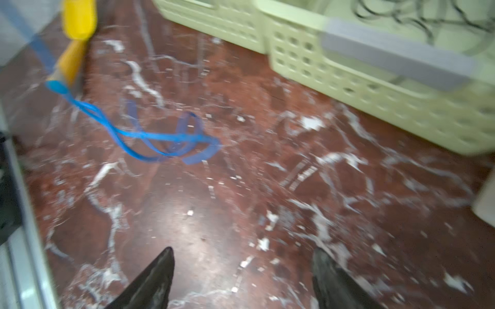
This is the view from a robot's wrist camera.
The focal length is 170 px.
For the TCP to aim directly at the pale green perforated plastic basket at (229, 19), the required in-plane correction is 1.6 cm left and 12.8 cm up.
Looking through the camera, the pale green perforated plastic basket at (229, 19) is about 19.4 cm away.
